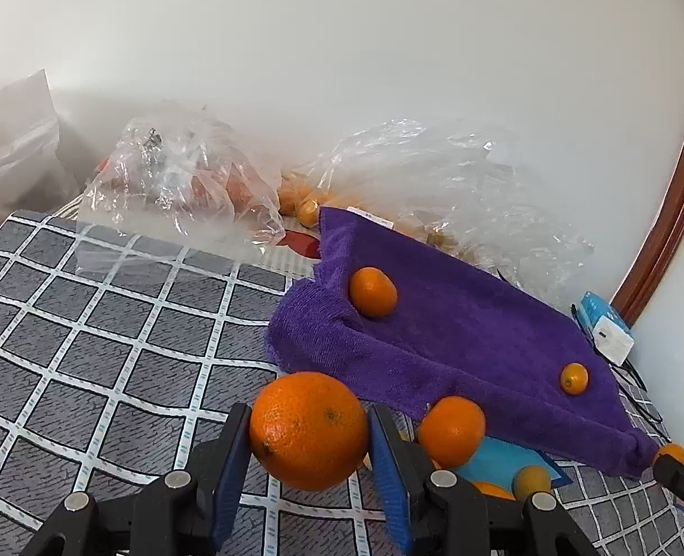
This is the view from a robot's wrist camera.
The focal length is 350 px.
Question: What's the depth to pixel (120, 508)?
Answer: 2.2 inches

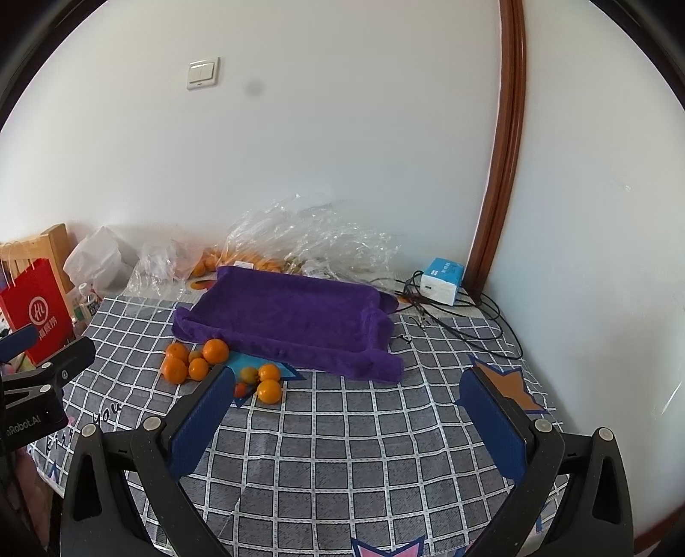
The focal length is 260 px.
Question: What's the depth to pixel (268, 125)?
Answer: 20.6 inches

